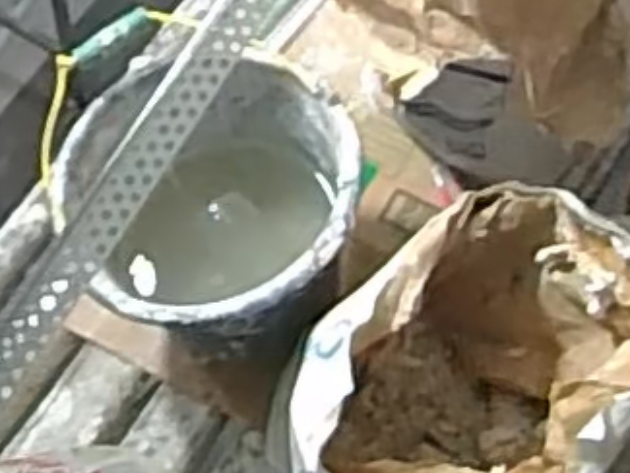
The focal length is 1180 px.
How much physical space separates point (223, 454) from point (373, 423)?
0.514 ft

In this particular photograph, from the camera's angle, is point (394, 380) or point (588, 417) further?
point (394, 380)

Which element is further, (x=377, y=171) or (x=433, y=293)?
(x=377, y=171)

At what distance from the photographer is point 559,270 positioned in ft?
3.33

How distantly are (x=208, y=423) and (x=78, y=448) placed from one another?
130 mm

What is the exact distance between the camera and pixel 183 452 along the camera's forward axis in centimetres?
119.4

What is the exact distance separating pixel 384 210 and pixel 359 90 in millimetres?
166

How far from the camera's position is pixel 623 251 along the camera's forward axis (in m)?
0.96

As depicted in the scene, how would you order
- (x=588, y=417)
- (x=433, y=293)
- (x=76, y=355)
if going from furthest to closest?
(x=76, y=355) → (x=433, y=293) → (x=588, y=417)

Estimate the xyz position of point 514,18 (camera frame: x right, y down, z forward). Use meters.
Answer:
(0.165, -0.179, 0.975)

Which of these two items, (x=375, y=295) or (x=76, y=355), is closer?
(x=375, y=295)

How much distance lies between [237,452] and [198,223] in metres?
0.24

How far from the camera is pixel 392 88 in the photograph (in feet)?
3.38

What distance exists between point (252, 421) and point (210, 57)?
2.123 ft

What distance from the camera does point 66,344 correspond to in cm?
126.3

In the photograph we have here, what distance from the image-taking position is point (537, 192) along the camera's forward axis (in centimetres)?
100.8

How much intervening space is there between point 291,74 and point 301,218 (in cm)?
16.2

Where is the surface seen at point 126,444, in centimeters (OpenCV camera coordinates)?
(-18.9, 21.0, 118.8)

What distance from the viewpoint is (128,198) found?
0.60 m

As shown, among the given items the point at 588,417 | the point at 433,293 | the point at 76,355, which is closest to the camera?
the point at 588,417

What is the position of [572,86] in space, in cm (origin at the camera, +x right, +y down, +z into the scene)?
(22.2, -12.9, 101.0)

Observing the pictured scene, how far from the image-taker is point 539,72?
1.01 meters

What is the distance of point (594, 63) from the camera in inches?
39.59
